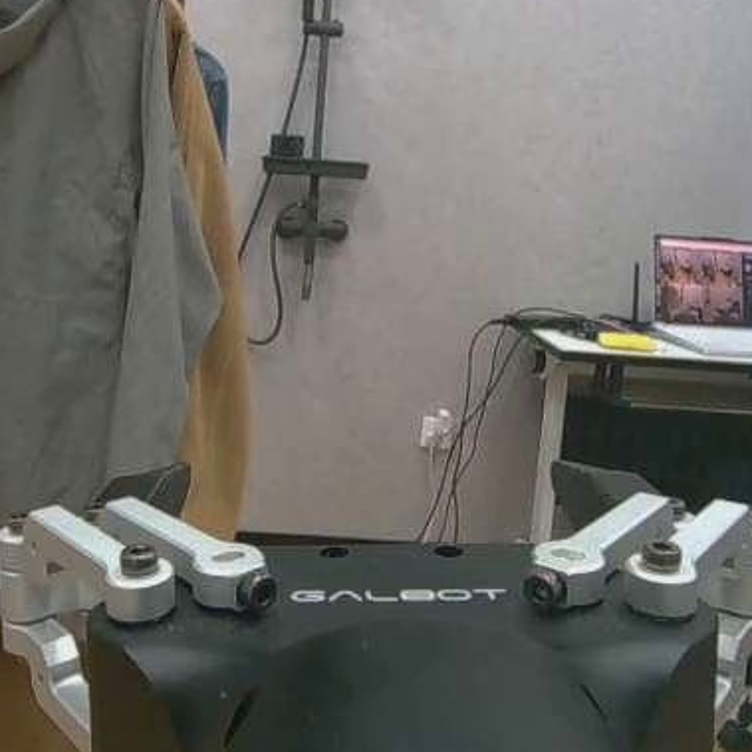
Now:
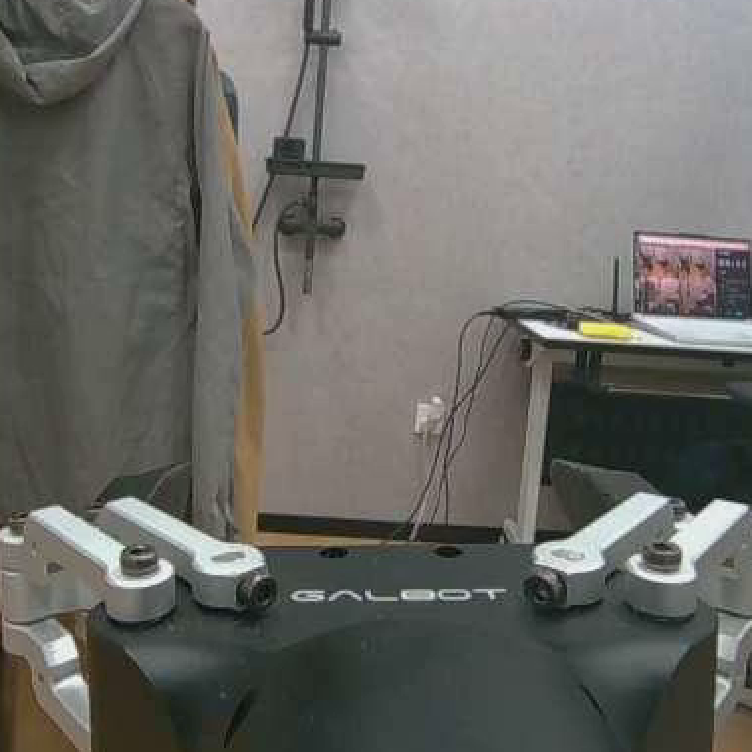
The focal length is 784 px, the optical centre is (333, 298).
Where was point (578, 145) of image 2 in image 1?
[594, 143]
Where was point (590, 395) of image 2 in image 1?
[609, 410]
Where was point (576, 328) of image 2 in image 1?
[595, 338]
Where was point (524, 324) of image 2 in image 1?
[539, 333]
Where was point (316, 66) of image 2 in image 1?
[316, 59]
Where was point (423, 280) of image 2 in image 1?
[430, 286]
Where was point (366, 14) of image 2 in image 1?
[369, 4]
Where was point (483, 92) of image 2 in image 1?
[493, 86]
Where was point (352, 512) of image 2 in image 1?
[354, 531]
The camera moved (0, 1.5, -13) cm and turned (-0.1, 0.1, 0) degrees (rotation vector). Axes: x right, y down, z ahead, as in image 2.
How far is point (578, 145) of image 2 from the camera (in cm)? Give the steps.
In image 1: (594, 143)
Lens distortion: small
Without the rotation = (594, 143) rotated by (0.1, -0.1, 0) degrees = (593, 142)
Shift in x = 593 - 578 = 15 px
Pixels from centre = 593 - 333 = 260 px
Depth = (focal length * move right - pixels from centre * move ahead) / shift = (784 * 0 - 260 * (-13)) / 15 = (0 - (-3380)) / 15 = 3380 / 15 = 225.3 cm
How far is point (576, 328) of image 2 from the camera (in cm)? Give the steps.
In image 1: (595, 338)
Lens distortion: small
Without the rotation = (595, 338) rotated by (0.1, -0.1, 0) degrees = (593, 337)
Shift in x = 593 - 576 = 17 px
Pixels from centre = 593 - 333 = 260 px
Depth = (focal length * move right - pixels from centre * move ahead) / shift = (784 * 0 - 260 * (-13)) / 17 = (0 - (-3380)) / 17 = 3380 / 17 = 198.8 cm
